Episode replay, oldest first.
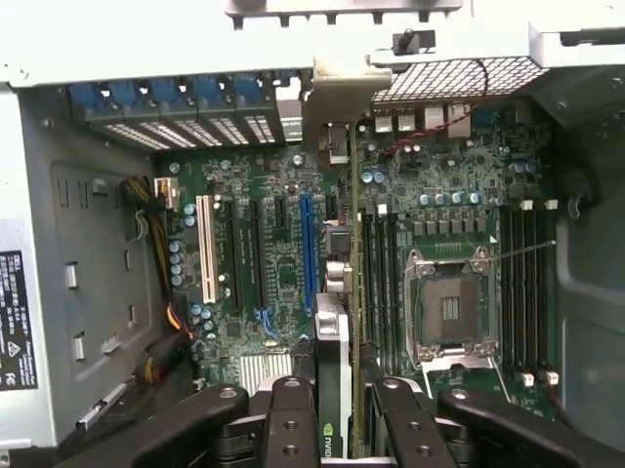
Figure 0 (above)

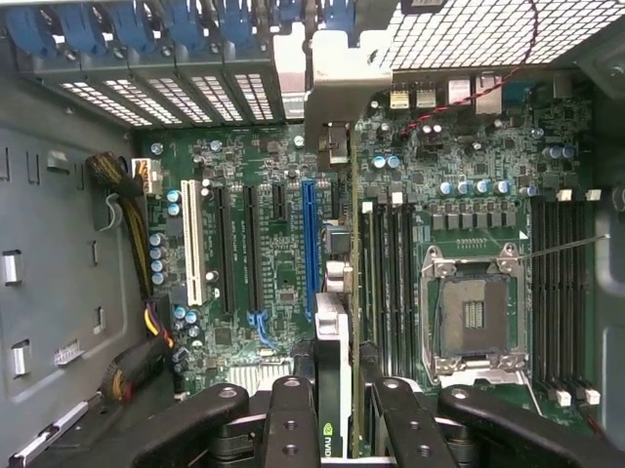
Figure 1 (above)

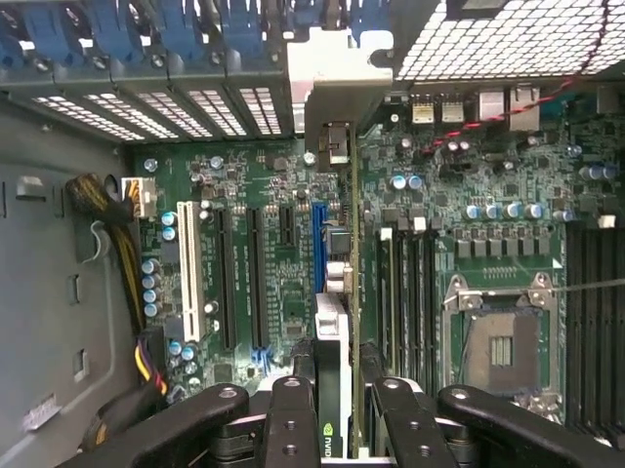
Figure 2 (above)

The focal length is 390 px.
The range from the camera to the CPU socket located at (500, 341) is 24.9 cm.
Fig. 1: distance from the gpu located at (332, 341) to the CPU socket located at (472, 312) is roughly 18.3 cm
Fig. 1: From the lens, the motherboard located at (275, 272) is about 27.4 cm away.
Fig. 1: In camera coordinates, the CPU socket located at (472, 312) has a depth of 27.7 cm.
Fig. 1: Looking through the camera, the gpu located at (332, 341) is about 13.2 cm away.
